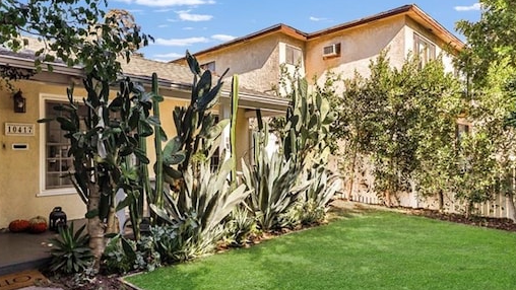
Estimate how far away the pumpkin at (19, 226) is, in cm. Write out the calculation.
Opposite edges: (8, 226), (29, 226)
True size ≈ 35.8 cm
Size in pixels = 29 − 8 = 21 px
Focal length ≈ 370 px
Distance = focal length × true size / size in pixels = 370 × 35.8 / 21 = 630.8 cm
